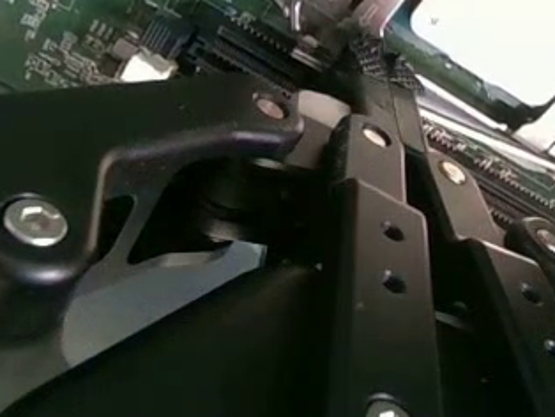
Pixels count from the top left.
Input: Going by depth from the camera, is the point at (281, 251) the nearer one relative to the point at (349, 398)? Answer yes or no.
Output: no
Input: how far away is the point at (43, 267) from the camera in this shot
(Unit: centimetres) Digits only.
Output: 7.0
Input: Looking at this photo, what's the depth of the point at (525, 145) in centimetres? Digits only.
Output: 16.3
